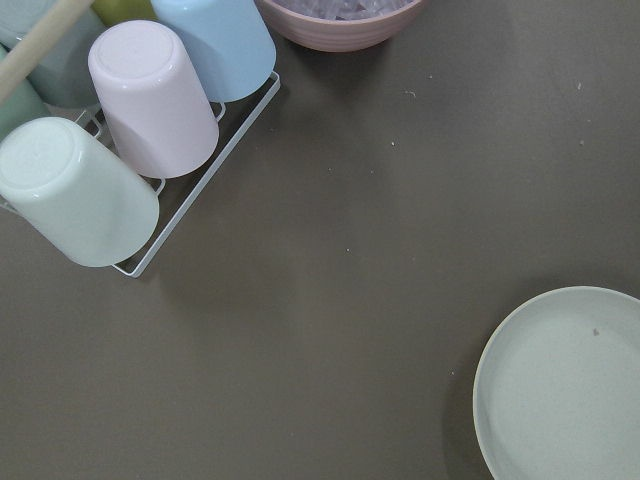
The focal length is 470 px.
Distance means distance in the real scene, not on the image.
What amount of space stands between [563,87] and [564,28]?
0.218ft

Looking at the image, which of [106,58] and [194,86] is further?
[194,86]

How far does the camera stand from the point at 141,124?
292 millimetres

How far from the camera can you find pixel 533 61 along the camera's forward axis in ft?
1.507

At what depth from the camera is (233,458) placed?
379mm

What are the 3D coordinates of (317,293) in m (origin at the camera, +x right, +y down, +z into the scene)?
(-0.003, 0.045, 0.408)

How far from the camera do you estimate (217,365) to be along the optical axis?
0.394 metres

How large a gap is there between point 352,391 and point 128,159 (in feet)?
0.830

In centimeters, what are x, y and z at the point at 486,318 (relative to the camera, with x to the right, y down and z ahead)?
(14.5, 6.6, 40.7)

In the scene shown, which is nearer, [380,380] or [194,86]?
[194,86]

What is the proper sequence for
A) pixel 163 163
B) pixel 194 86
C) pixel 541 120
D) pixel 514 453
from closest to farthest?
1. pixel 194 86
2. pixel 163 163
3. pixel 514 453
4. pixel 541 120

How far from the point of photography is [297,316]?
1.324ft

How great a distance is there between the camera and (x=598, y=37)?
0.467 meters

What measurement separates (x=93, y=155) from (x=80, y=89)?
9.9cm

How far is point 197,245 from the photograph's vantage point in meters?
0.415

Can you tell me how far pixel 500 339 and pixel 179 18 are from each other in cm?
33.6

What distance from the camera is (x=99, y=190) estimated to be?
10.94 inches

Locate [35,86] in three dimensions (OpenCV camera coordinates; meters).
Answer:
(-0.200, -0.110, 0.325)

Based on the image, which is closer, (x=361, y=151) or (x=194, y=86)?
(x=194, y=86)

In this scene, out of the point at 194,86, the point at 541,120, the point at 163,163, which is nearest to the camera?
the point at 194,86

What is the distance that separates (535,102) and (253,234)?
11.79 inches

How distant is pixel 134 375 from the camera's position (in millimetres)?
391

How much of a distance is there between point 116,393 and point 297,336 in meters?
0.157
